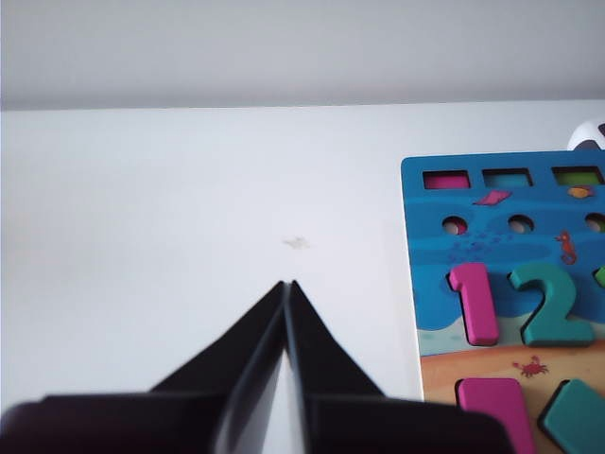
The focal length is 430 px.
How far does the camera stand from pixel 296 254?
31.1 cm

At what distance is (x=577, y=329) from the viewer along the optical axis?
0.19 metres

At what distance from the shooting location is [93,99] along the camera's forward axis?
617mm

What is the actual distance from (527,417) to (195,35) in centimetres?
54.8

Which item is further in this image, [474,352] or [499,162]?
[499,162]

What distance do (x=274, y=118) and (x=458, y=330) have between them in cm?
39.1

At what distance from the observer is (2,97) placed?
626 millimetres

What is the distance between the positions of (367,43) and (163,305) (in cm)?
41.2

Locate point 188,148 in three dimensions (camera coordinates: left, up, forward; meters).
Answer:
(0.134, 0.087, 0.473)

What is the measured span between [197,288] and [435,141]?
0.29 metres

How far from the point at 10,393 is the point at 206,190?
0.698ft

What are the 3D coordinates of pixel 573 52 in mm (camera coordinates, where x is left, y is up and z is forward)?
(-306, 204, 500)

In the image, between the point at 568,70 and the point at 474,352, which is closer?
the point at 474,352

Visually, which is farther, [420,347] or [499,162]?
[499,162]

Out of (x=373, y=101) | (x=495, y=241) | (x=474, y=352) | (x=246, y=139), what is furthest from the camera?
(x=373, y=101)

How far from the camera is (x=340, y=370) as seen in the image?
0.241 ft

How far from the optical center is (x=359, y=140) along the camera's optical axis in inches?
18.07

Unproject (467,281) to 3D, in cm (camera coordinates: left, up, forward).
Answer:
(-7.7, -2.6, 21.1)

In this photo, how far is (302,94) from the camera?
1.909 ft

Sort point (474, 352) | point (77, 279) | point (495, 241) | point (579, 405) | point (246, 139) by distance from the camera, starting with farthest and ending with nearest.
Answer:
point (246, 139)
point (77, 279)
point (495, 241)
point (474, 352)
point (579, 405)

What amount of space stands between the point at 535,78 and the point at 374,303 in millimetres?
412

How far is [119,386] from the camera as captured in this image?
9.57 inches

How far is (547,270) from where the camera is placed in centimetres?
21.4
